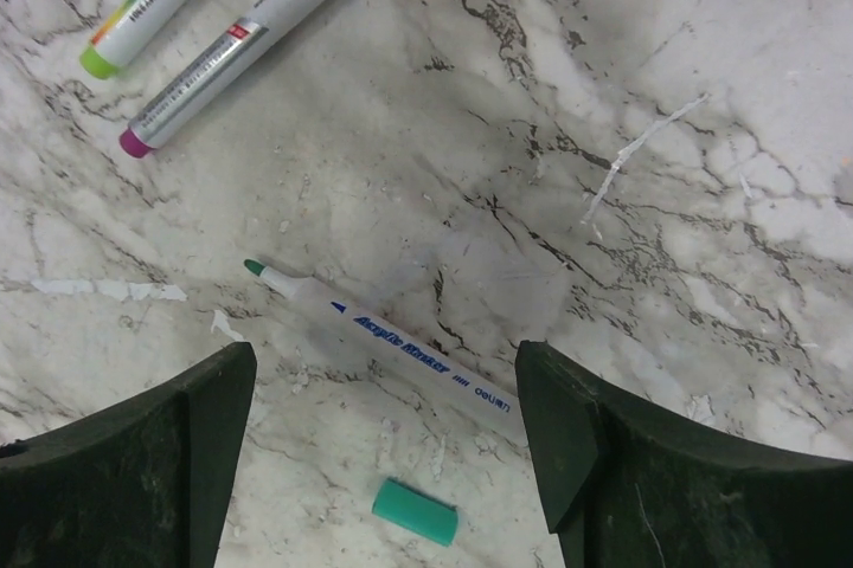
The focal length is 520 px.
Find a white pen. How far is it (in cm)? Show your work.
Location: (425, 367)
Edges: (380, 363), (399, 330)
Apparent size = sqrt((399 - 380)**2 + (363 - 330)**2) = 38 px
Physical size ~ 1.2 cm
Distance = focal length * physical size / apparent size = 520 * 1.2 / 38 = 16.4 cm
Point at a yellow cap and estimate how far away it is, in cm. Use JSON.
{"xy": [97, 65], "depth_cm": 14.8}
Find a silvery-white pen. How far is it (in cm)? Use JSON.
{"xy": [250, 36], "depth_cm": 14.0}
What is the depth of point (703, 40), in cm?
12.7
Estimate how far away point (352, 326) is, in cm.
16.1
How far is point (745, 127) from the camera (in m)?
0.13
